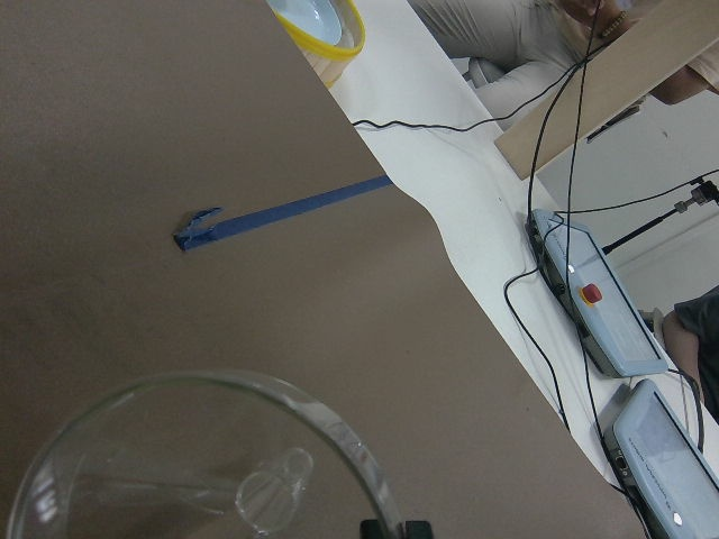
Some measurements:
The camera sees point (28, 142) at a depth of 0.242 m.
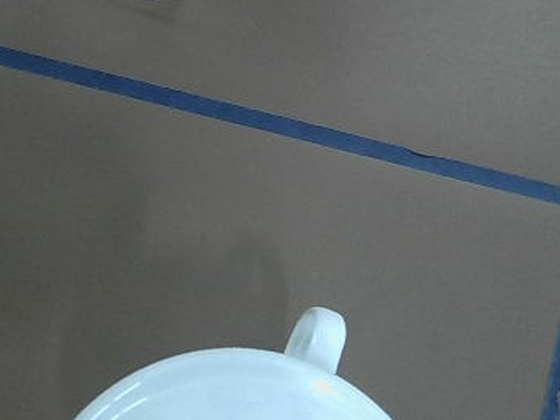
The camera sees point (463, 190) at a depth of 0.408 m.
